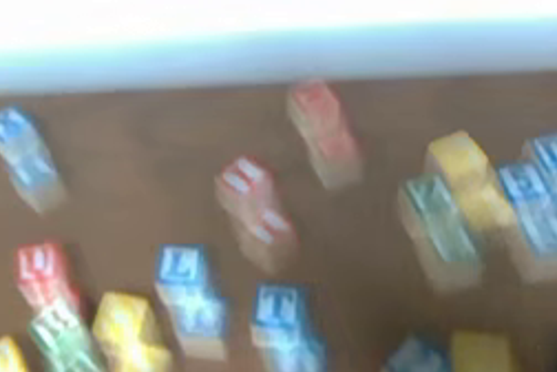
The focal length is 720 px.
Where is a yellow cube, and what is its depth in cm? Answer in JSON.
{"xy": [482, 359], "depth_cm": 40.9}
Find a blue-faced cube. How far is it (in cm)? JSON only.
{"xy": [281, 304], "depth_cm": 44.5}
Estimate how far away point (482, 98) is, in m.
0.56
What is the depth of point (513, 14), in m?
0.61
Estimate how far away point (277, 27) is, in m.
0.64
